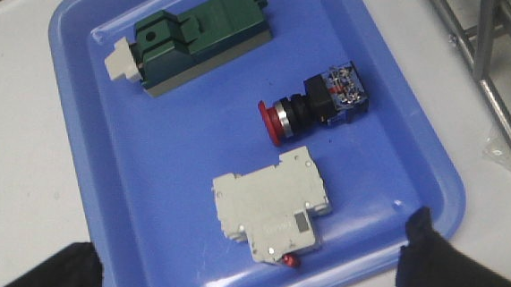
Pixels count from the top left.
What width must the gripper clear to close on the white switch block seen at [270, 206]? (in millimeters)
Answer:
Maybe 76 millimeters.
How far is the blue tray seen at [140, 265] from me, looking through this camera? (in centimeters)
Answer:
Estimated at 35.1 centimeters.
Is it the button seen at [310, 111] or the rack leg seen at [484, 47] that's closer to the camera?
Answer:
That's the rack leg.
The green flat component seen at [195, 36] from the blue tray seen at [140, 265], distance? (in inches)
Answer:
Estimated: 7.6 inches.
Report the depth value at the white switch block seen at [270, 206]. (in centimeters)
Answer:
30.2 centimeters or so.
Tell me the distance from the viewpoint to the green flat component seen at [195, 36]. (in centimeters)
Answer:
Maybe 36.6 centimeters.
